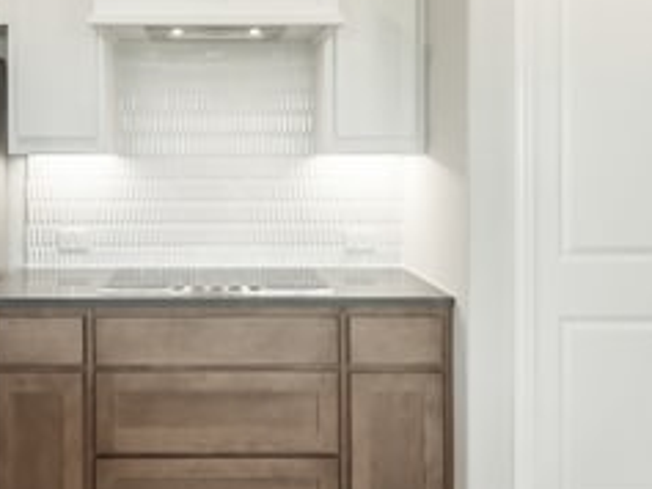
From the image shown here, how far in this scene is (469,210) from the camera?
2982 mm

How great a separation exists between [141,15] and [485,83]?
3.69 ft

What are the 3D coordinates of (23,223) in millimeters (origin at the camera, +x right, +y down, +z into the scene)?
(-1225, -84, 3726)

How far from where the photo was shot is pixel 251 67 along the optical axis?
3730mm

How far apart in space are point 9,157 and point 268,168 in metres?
1.02

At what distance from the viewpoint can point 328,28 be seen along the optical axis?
329cm

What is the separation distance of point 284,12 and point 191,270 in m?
1.17

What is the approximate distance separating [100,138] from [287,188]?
805 millimetres

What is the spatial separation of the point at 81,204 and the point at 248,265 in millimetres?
722

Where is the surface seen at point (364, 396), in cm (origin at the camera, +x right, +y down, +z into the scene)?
(11, 49, 317)

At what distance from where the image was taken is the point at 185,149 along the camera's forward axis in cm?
375

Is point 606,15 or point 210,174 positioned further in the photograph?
point 210,174

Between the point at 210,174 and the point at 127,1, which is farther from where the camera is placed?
the point at 210,174

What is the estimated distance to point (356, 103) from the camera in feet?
11.3

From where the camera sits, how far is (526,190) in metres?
2.98

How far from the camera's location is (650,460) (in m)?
3.21

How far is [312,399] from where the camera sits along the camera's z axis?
3.16 meters

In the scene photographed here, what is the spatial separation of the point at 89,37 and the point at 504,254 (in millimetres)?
1650

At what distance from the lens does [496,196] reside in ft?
9.78

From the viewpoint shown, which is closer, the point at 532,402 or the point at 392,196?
the point at 532,402

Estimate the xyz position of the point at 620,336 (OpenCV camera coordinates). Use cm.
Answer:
(92, 28, 316)
